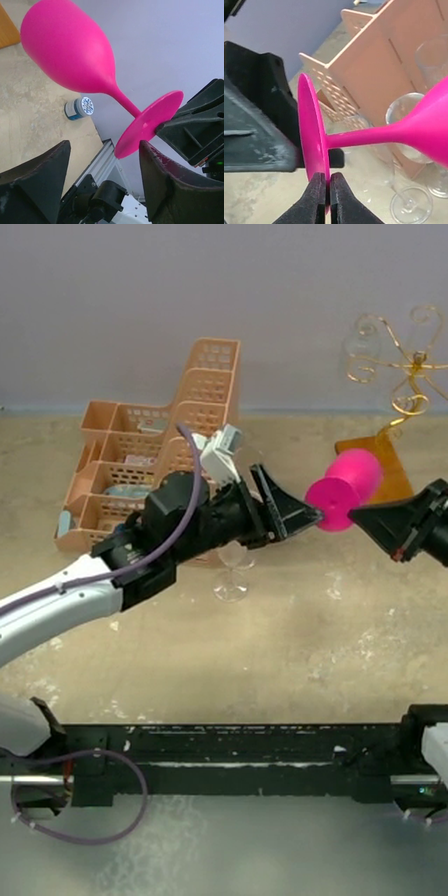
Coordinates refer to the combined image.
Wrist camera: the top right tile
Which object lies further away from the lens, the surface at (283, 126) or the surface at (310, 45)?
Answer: surface at (310, 45)
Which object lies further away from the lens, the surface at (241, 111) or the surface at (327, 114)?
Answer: surface at (327, 114)
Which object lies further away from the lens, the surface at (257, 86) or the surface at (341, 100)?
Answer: surface at (341, 100)
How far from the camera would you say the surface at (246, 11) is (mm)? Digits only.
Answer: 854
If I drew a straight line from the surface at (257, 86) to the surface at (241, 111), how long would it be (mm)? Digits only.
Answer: 81
